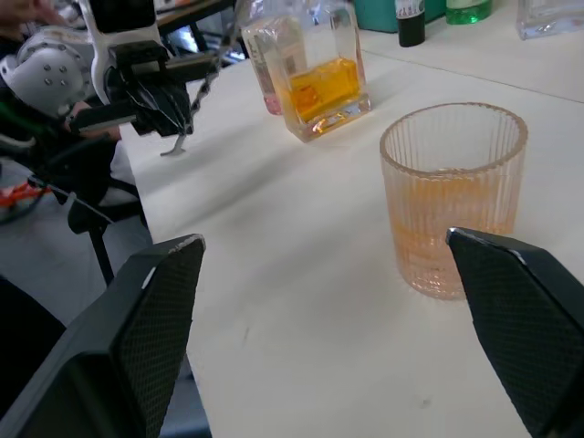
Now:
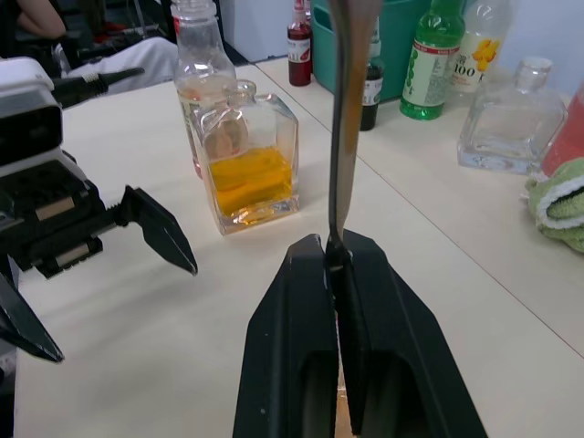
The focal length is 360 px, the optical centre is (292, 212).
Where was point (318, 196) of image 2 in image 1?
[387, 97]
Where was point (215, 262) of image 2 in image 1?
[304, 161]
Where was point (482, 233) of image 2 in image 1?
[564, 78]
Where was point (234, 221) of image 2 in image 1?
[313, 129]
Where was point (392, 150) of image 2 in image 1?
[449, 50]
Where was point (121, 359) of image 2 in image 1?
[241, 235]
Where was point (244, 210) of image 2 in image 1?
[319, 118]
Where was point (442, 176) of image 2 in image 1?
[506, 53]
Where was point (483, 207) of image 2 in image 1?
[559, 61]
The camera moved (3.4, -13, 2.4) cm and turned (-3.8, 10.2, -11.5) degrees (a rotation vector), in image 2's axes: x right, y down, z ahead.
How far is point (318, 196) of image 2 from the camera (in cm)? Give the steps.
Match in image 1: (387, 97)
Lens distortion: small
Corrected for the turn = (387, 97) rotated by (3.8, -10.2, 11.5) degrees = (345, 90)
Shift in y = 90 − 196 = -106 px
Pixels from centre = 90 − 212 = -122 px
Depth = (focal length × move down − pixels from centre × move ahead) ÷ shift = (360 × (-13) − (-122) × 2.4) ÷ (-106) = (-4680 − (-292.8)) ÷ (-106) = -4387.2 ÷ (-106) = 41.4 cm
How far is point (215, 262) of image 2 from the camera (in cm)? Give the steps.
Match in image 1: (304, 161)
Lens distortion: small
Corrected for the turn = (304, 161) rotated by (3.8, -10.2, 11.5) degrees = (252, 133)
Shift in y = 133 − 262 = -129 px
Pixels from centre = 133 − 212 = -79 px
Depth = (focal length × move down − pixels from centre × move ahead) ÷ shift = (360 × (-13) − (-79) × 2.4) ÷ (-129) = (-4680 − (-189.6)) ÷ (-129) = -4490.4 ÷ (-129) = 34.8 cm
